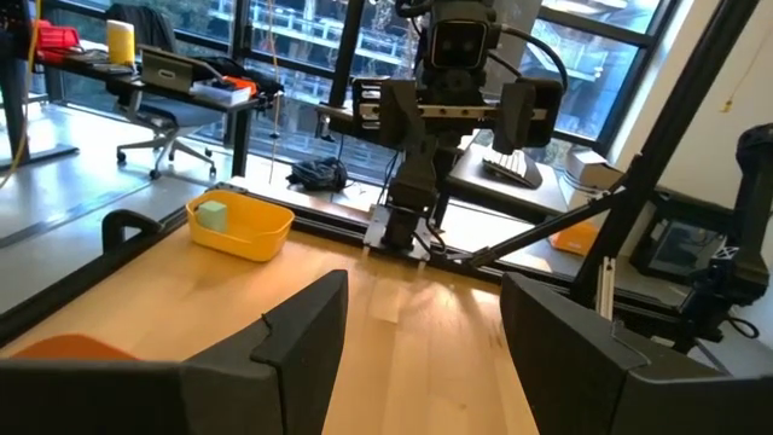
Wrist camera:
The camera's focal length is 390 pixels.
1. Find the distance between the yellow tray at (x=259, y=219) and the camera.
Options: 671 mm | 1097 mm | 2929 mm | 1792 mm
671 mm
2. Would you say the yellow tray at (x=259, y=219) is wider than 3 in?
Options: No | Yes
Yes
